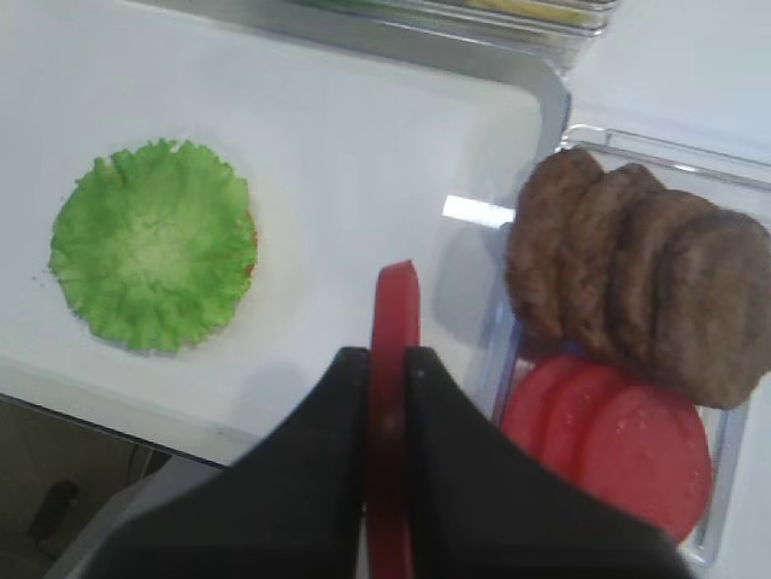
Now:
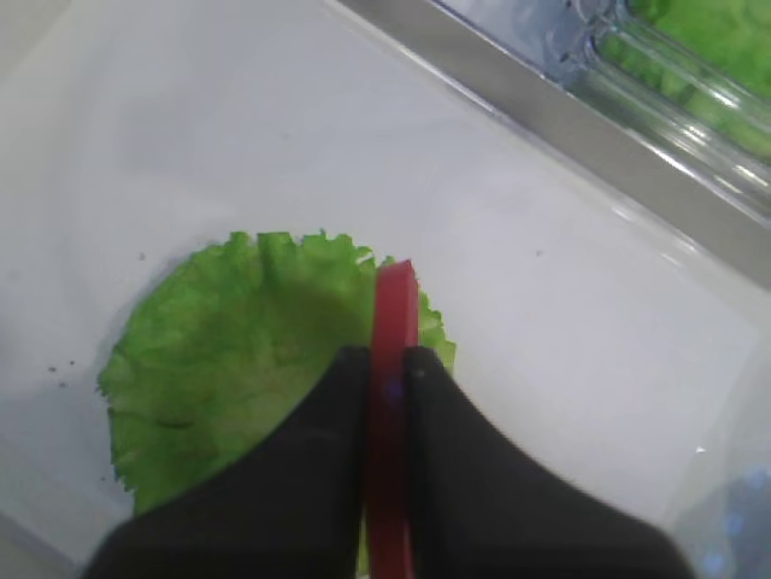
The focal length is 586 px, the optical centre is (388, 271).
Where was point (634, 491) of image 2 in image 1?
[409, 238]
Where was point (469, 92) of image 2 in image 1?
[231, 21]
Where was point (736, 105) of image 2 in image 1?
out of view
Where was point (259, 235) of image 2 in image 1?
[111, 157]
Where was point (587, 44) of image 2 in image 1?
out of view
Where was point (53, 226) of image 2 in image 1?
[9, 199]
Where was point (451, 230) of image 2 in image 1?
[244, 116]
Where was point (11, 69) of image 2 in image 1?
out of view
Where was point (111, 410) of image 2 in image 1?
[59, 280]
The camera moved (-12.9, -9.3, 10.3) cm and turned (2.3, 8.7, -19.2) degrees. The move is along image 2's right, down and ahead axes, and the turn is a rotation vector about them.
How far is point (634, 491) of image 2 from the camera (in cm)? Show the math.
Match in image 1: (409, 238)
Lens distortion: small
With the camera's turn undone = (409, 238) rotated by (-2.3, -8.7, 19.2) degrees = (327, 255)
Parallax in x = 327 - 634 = -307 px
Pixels from centre = 327 - 388 = -61 px
Depth = (focal length * move right - pixels from centre * move ahead) / parallax = (586 * (-12.9) - (-61) * 10.3) / (-307) = (-7559.4 - (-628.3)) / (-307) = -6931.1 / (-307) = 22.6 cm
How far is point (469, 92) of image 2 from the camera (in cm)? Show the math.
Match in image 1: (231, 21)
Lens distortion: small
With the camera's turn undone = (231, 21) rotated by (-2.3, -8.7, 19.2) degrees = (228, -15)
Parallax in x = 228 - 469 = -241 px
Pixels from centre = 228 - 388 = -160 px
Depth = (focal length * move right - pixels from centre * move ahead) / parallax = (586 * (-12.9) - (-160) * 10.3) / (-241) = (-7559.4 - (-1648)) / (-241) = -5911.4 / (-241) = 24.5 cm
